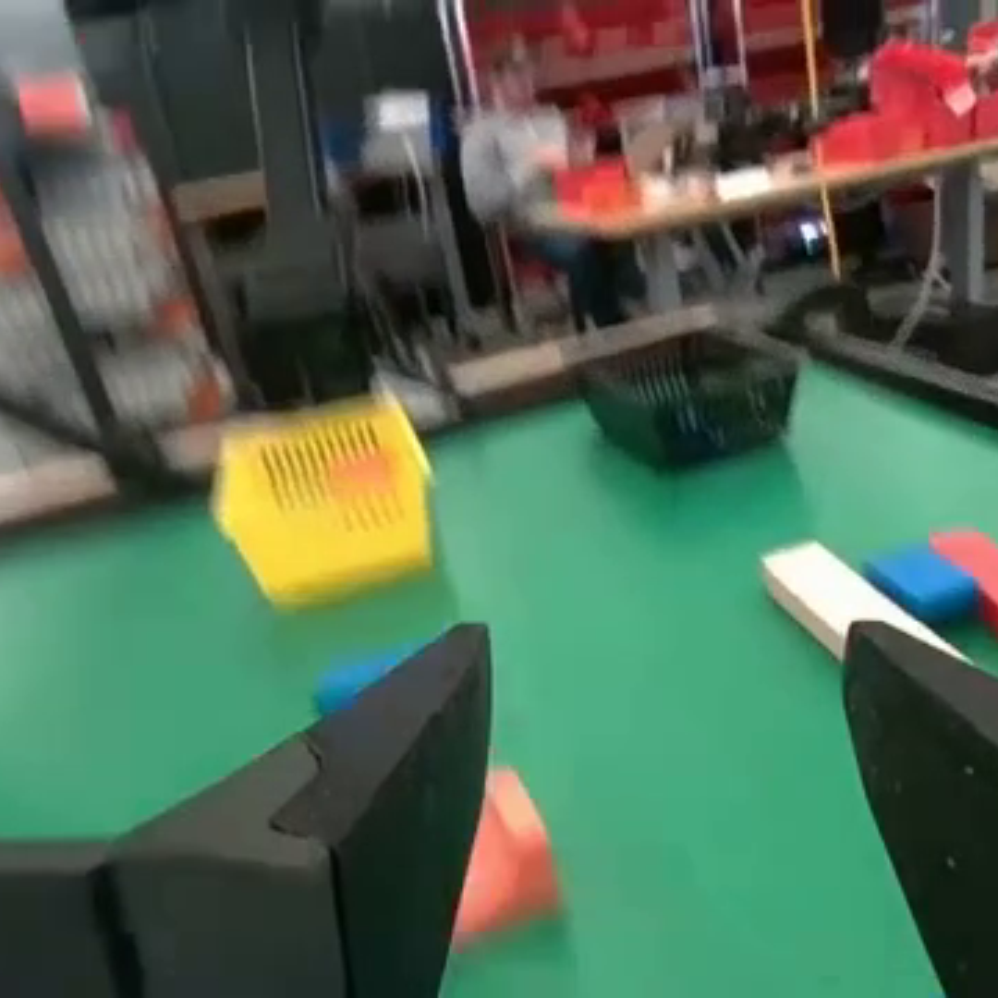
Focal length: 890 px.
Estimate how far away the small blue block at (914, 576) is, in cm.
36.6
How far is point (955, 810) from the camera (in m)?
0.079
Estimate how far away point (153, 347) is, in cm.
278.5
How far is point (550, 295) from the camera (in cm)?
388.0
